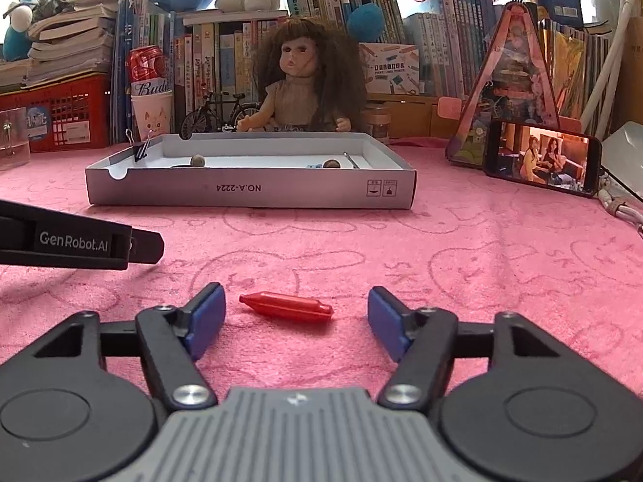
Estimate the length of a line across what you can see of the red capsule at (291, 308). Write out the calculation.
Real span ~ 4.5 cm
Edges: (239, 301), (332, 314)
Apparent span = sqrt((332 - 239)**2 + (314 - 301)**2) = 94 px
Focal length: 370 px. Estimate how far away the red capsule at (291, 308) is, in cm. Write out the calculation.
Distance = focal length * real span / apparent span = 370 * 4.5 / 94 = 17.7 cm
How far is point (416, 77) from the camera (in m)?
0.64
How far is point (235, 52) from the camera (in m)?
0.67
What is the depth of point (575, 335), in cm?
13.5
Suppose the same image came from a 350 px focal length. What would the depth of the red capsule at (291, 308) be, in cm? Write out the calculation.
Distance = focal length * real span / apparent span = 350 * 4.5 / 94 = 16.8 cm
